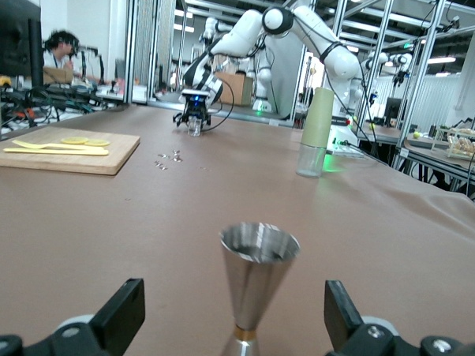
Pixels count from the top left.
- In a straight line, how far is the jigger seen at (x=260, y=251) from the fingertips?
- Approx. 32 millimeters.
